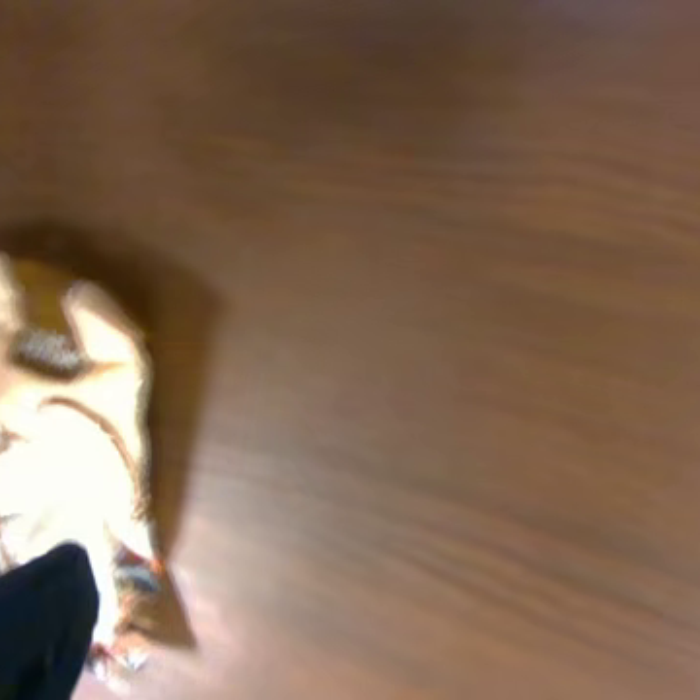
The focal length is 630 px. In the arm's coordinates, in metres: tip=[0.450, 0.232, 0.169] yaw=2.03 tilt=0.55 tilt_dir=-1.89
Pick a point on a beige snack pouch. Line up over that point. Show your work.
Beige snack pouch: pixel (61, 366)
Going straight down, the gripper lands at: (582, 413)
Offset right in the picture ≈ -0.271 m
Offset up in the picture ≈ 0.010 m
Picture right, in the arm's axes = (cos(yaw), sin(yaw)) = (cos(2.03), sin(2.03)) = (-0.443, 0.896)
Picture up, in the arm's axes = (-sin(yaw), cos(yaw)) = (-0.896, -0.443)
Move = offset right × picture right + offset up × picture up = -0.271 × (-0.443, 0.896) + 0.010 × (-0.896, -0.443) = (0.111, -0.247) m
New position = tip + move = (0.450, 0.232) + (0.111, -0.247) = (0.561, -0.015) m
Length of the move = √(0.111² + (-0.247)²) = 0.271 m
Lined up before moving (within 0.02 m)? 0.271 ≥ 0.02, so no
